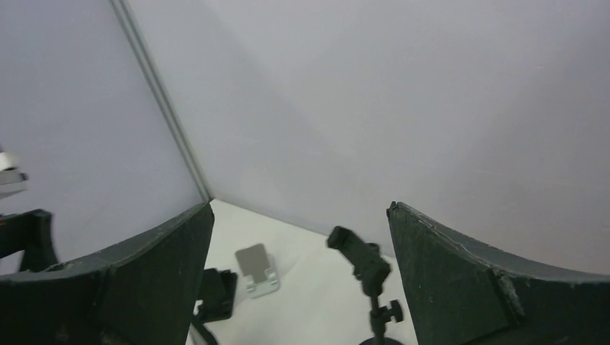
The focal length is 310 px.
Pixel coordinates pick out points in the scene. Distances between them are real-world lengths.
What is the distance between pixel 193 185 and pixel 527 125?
35.14 inches

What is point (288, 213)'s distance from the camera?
0.829 m

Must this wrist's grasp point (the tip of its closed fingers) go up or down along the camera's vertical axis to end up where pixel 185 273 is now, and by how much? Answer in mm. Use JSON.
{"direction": "down", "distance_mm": 20}

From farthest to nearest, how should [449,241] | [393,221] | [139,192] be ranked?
[139,192]
[393,221]
[449,241]

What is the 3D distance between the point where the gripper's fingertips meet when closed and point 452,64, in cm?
37.9

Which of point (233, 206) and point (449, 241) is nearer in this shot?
point (449, 241)

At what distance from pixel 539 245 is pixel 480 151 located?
0.180 metres

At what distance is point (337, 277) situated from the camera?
652 millimetres

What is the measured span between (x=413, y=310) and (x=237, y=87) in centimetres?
64.9

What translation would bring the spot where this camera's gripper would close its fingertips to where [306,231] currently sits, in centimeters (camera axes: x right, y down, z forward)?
(0.8, 13.2, 64.4)

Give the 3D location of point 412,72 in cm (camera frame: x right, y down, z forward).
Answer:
(16.1, -15.0, 45.7)

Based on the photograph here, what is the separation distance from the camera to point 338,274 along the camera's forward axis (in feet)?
2.163

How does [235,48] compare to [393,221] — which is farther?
[235,48]

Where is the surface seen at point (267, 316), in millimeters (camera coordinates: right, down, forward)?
(-71, 281, 608)

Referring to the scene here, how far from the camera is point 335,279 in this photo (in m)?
0.649

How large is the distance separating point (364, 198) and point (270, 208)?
0.314 metres

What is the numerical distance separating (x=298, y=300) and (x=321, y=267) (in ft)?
0.295

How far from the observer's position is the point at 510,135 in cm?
42.4

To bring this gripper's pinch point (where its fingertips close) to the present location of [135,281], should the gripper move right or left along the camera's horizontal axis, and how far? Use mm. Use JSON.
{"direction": "left", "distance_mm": 43}

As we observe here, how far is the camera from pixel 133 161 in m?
0.842

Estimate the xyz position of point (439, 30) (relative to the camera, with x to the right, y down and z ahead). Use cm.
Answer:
(18.0, -19.0, 41.0)

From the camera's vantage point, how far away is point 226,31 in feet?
2.049

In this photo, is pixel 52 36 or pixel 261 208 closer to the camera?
pixel 52 36

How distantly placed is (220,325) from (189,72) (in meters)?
0.581

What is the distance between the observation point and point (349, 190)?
25.92 inches

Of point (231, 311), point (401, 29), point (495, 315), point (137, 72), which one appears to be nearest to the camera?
point (495, 315)

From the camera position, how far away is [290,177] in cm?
74.7
